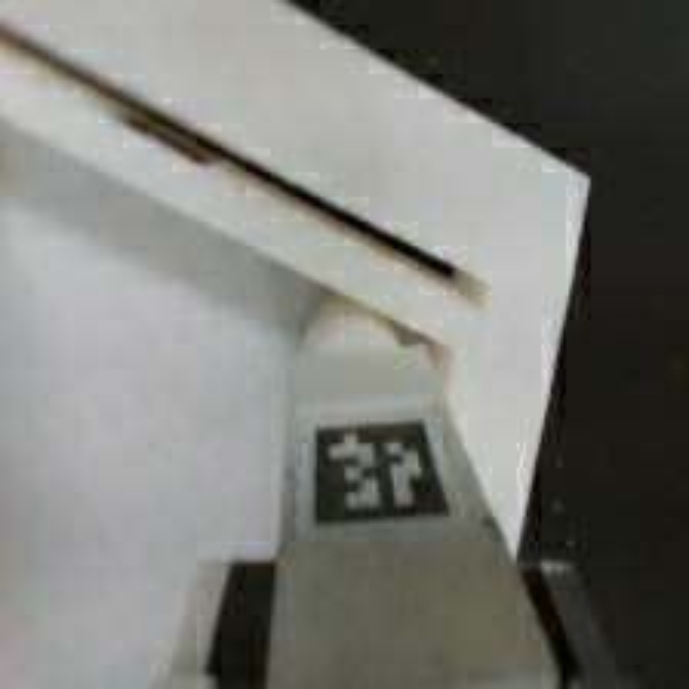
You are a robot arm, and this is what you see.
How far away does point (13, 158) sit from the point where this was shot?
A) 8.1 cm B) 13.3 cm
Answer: B) 13.3 cm
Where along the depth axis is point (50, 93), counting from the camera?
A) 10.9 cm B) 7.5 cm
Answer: A) 10.9 cm
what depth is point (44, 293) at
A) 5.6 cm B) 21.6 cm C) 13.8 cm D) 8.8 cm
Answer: C) 13.8 cm
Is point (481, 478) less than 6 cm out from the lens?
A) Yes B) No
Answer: B) No
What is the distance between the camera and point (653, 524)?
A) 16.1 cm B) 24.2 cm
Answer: A) 16.1 cm
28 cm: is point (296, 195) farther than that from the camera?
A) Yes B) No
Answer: B) No
